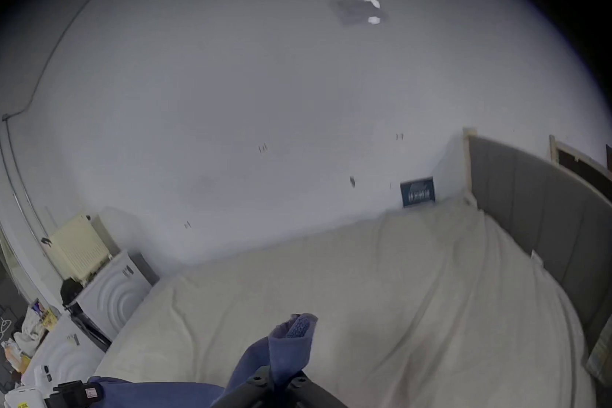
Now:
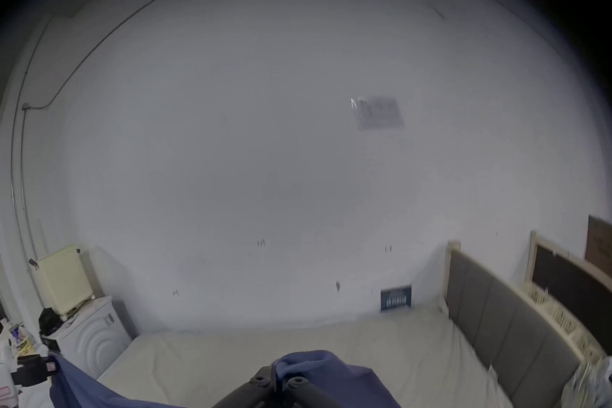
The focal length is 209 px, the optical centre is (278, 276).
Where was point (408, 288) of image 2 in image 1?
[429, 180]
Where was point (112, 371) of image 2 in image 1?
[134, 321]
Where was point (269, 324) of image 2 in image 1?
[286, 236]
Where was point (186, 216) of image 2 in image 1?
[183, 143]
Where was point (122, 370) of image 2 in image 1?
[144, 315]
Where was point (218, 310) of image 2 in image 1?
[231, 232]
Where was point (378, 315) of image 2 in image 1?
[401, 211]
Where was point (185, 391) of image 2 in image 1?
[201, 312]
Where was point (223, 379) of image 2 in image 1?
[239, 293]
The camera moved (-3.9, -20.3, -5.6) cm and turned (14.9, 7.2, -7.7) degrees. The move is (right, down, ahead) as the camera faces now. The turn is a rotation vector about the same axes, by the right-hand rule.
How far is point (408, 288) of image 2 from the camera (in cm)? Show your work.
Same point in image 1: (429, 180)
Lens distortion: too large to triangulate
Depth ≈ 98.4 cm
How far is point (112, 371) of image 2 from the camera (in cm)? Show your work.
Same point in image 1: (134, 321)
Lens distortion: too large to triangulate
Depth ≈ 92.7 cm
